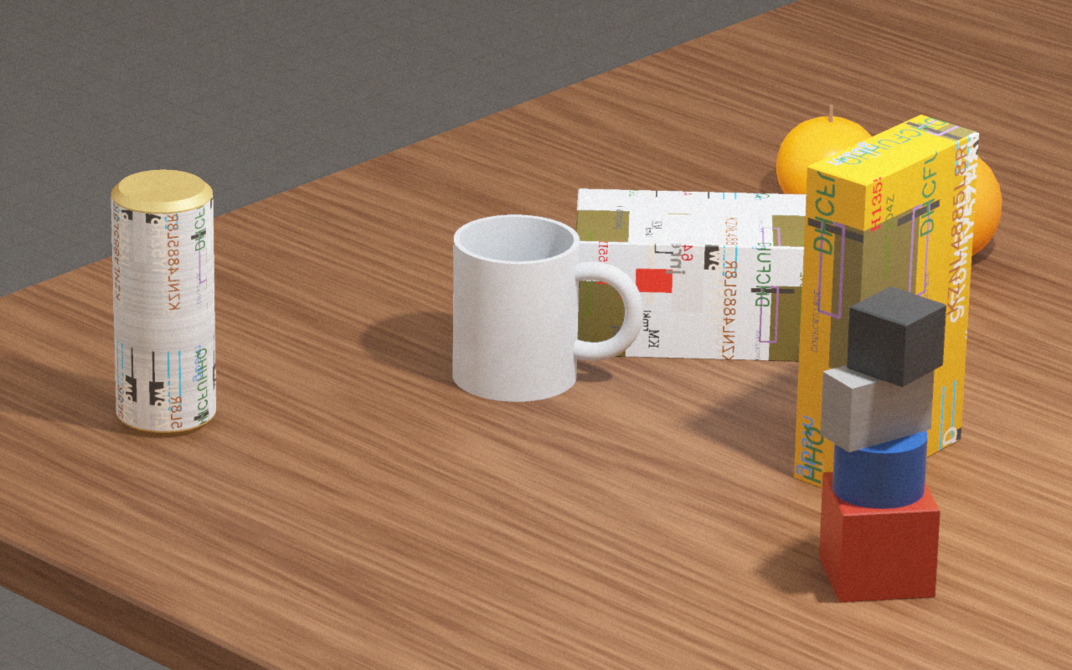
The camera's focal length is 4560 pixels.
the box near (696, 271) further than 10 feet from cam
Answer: nope
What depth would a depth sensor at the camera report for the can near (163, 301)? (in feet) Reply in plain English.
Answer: I'd say 7.8 feet.
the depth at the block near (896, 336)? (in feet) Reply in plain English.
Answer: Looks like 7.2 feet.
